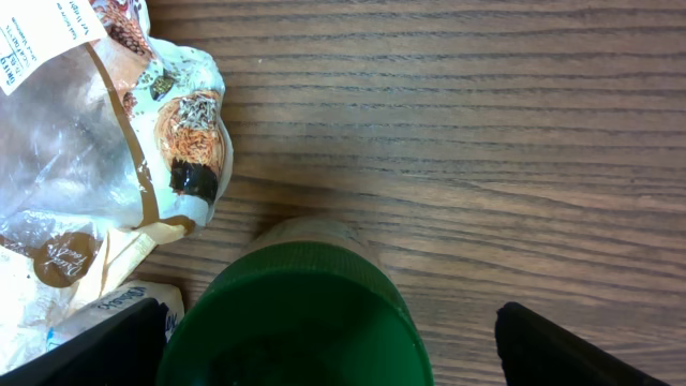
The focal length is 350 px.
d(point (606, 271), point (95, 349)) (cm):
20.6
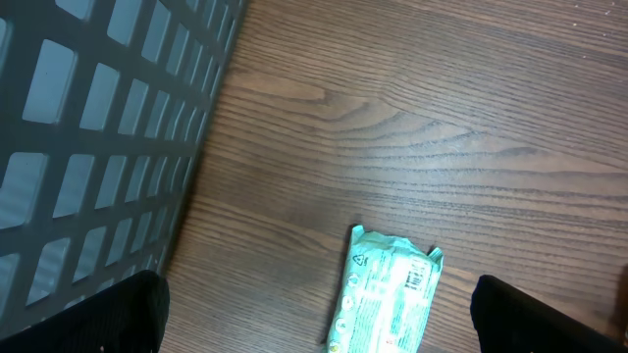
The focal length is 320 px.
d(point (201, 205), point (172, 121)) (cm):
11.3
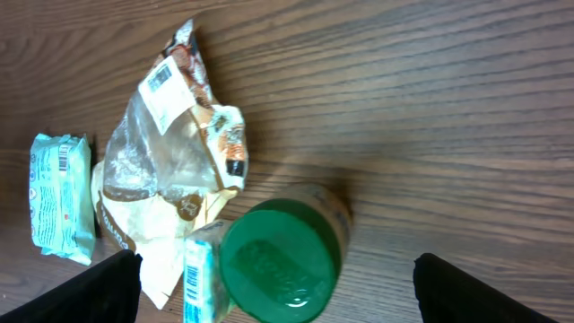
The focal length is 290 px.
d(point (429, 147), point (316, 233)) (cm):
10.9
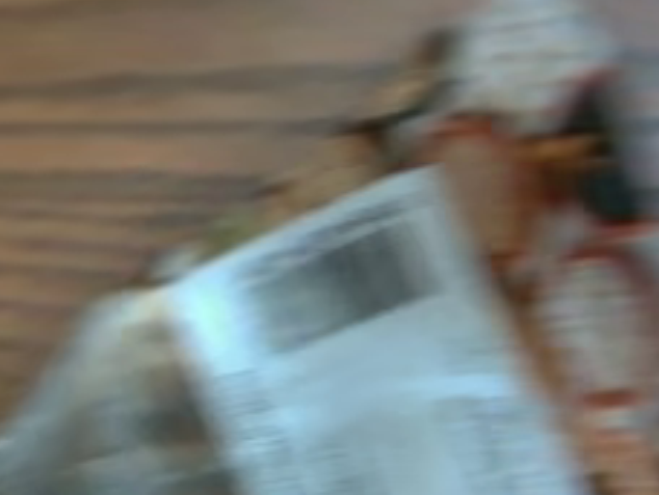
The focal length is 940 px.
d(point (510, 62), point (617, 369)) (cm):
4.3
